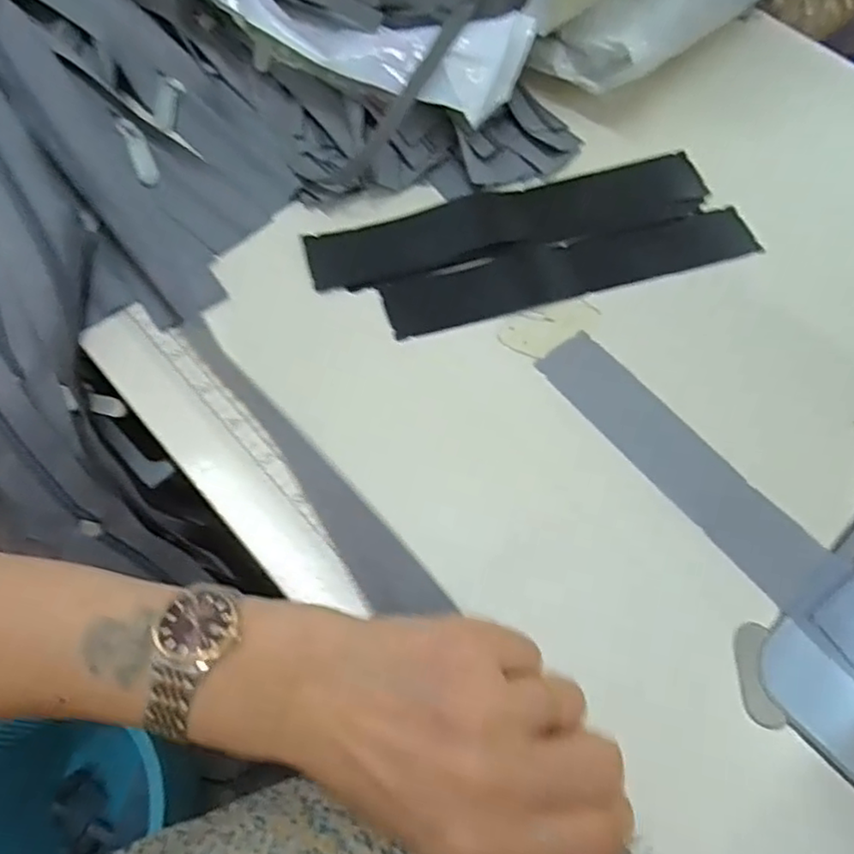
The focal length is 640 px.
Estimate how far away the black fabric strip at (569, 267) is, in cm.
36.7
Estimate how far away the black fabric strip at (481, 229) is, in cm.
37.7
